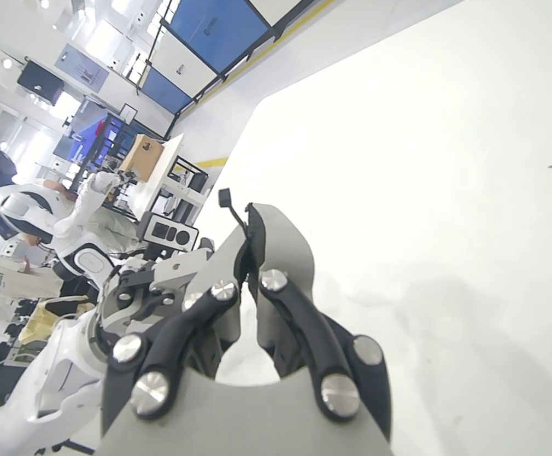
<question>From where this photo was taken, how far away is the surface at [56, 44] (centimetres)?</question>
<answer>388.7 centimetres.</answer>
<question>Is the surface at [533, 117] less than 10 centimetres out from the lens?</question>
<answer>no</answer>
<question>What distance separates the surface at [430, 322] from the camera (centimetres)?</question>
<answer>It's roughly 19.8 centimetres from the lens.</answer>
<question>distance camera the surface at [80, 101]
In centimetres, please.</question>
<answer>I'd say 428.9 centimetres.</answer>
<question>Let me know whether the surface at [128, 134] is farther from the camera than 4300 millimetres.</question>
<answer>no</answer>
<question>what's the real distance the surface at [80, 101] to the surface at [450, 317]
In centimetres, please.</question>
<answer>My estimate is 615.6 centimetres.</answer>
